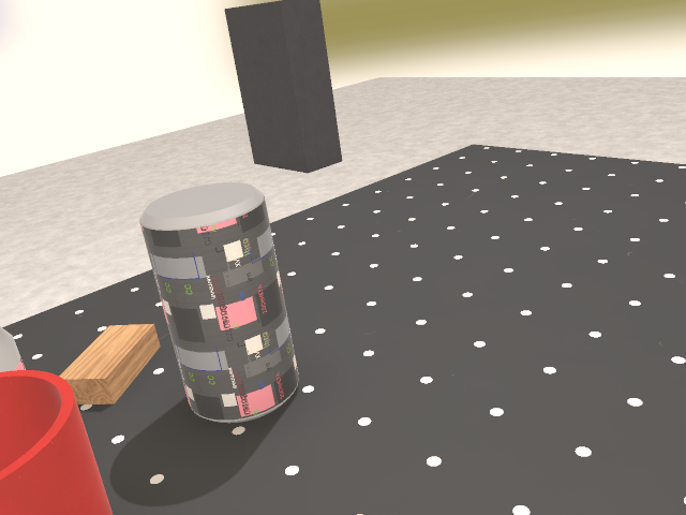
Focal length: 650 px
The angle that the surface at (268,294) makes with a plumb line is 0 deg.
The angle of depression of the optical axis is 22 deg.
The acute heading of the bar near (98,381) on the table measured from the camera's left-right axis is 80 deg.
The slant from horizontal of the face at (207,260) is 90 deg.
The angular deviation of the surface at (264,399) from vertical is 0 deg.
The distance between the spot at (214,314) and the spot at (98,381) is 0.112 m.
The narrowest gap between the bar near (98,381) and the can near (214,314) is 0.049 m.
